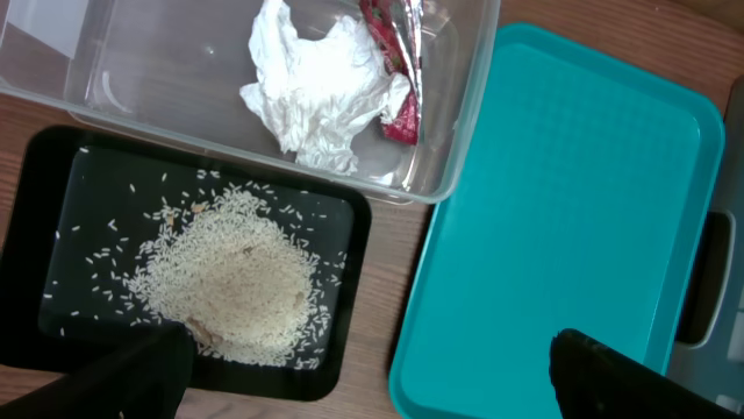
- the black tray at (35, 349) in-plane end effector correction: 28.1 cm left / 16.9 cm down.
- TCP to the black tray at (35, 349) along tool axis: 15.7 cm.
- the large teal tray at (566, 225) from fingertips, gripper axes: 20.8 cm right / 11.9 cm down / 28.5 cm forward.
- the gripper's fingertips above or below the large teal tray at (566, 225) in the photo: Below.
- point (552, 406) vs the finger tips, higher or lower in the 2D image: Lower.
